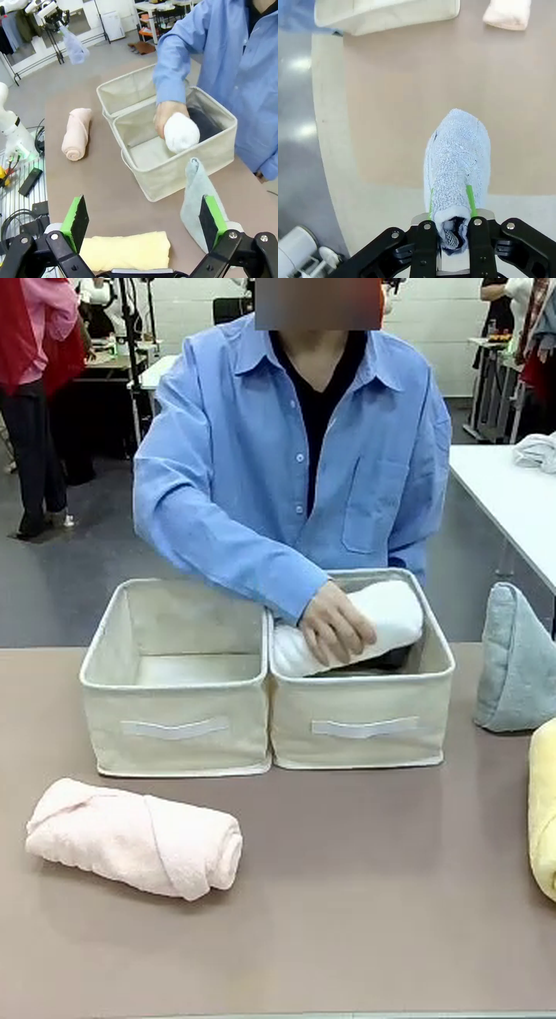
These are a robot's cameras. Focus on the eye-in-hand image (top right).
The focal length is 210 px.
Report the point-to-point distance between the light blue towel at column 457, row 157 and the spot at column 516, row 41.
About 354 mm apart.
Looking at this photo, what's the depth of the spot at column 315, row 147?
About 1827 mm from the camera.
From the camera's point of view, which is nearer: the light blue towel at column 457, row 157 or the spot at column 476, row 28?
The nearer one is the light blue towel at column 457, row 157.
Which is farther from the spot the photo was taken from, the spot at column 494, row 178 or the spot at column 539, row 126?
The spot at column 494, row 178 is further.
If you stretched a string from the spot at column 394, row 193 straight to the spot at column 539, row 126, how long would it be?
It comes to 1393 mm.
For this image, determine the depth of the spot at column 394, row 193.
The camera is 1638 mm from the spot at column 394, row 193.
